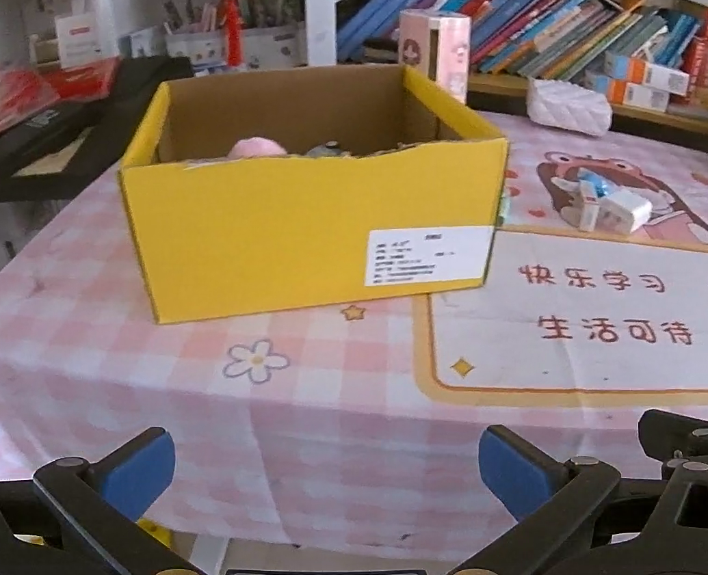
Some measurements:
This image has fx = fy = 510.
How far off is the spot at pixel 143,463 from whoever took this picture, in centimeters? about 11.1 centimeters
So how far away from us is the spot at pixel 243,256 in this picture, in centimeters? about 30.9 centimeters
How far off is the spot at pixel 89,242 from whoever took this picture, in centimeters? about 41.4 centimeters
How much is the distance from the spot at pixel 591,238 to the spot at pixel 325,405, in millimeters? about 302 millimeters
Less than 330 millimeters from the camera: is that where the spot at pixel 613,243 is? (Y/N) N
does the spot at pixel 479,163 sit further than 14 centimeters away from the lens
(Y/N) Y
